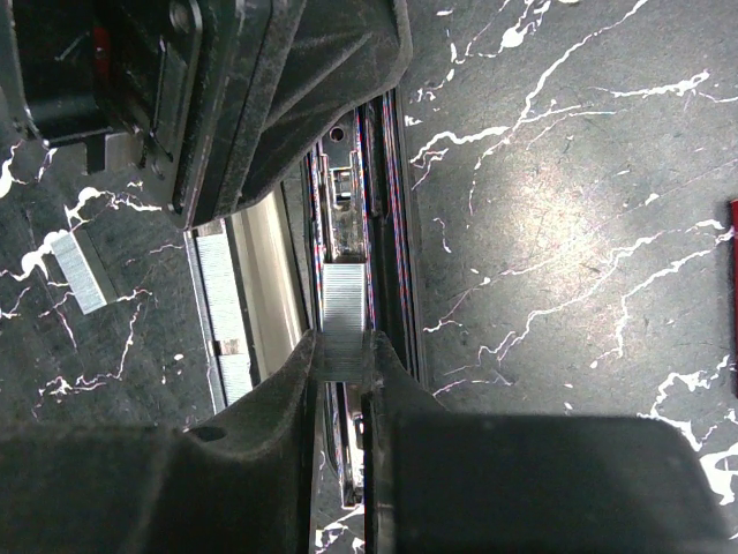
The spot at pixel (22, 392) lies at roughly 225 millimeters from the camera.
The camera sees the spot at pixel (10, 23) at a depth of 65 millimeters.
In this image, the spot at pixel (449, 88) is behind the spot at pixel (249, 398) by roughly 75 millimeters.
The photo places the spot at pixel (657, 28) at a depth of 153 millimeters.
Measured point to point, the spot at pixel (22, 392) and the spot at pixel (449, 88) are 225 millimeters apart.
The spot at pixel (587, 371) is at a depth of 175 millimeters.
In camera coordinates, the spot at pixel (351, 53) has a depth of 106 millimeters.
